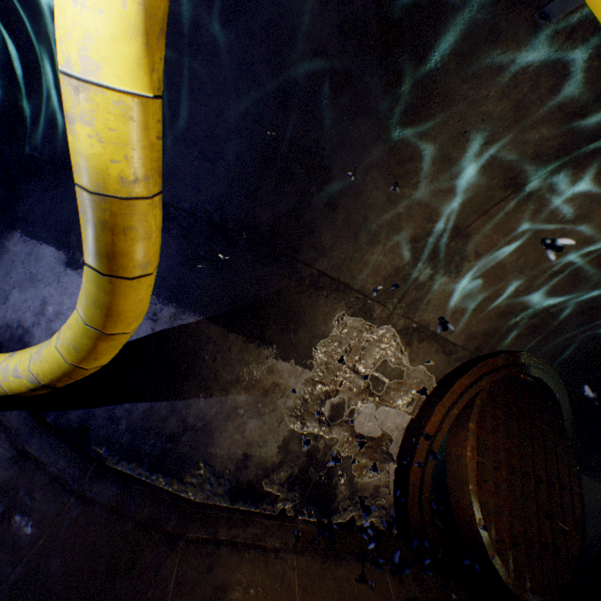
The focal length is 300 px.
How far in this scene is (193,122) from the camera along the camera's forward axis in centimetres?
272

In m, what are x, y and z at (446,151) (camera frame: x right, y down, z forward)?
(1.18, -1.20, 2.42)

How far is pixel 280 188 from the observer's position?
2.74m

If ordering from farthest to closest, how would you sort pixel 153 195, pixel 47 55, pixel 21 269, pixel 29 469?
pixel 21 269
pixel 47 55
pixel 29 469
pixel 153 195

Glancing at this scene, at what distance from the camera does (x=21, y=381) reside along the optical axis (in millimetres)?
2531

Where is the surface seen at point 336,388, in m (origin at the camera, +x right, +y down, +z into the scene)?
(0.40, 0.97, 3.31)

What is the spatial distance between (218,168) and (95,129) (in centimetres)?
143

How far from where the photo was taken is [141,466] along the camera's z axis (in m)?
2.87

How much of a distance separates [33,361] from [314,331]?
7.92 feet

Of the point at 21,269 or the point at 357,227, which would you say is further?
the point at 21,269

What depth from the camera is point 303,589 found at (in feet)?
9.56

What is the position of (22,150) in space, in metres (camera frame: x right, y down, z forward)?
(-3.64, -1.96, 3.93)

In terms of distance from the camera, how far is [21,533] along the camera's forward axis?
2342 millimetres

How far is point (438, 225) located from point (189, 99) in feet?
8.38

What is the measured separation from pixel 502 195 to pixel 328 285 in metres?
1.74

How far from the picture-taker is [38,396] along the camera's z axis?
320 cm

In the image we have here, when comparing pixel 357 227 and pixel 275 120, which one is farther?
pixel 357 227

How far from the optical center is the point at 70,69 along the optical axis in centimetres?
131

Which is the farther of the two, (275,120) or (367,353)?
(367,353)

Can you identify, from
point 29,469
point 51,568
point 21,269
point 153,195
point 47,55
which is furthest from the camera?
point 21,269

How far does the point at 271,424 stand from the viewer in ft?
10.1

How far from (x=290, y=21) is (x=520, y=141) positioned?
189 centimetres

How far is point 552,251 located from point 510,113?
8.00 ft
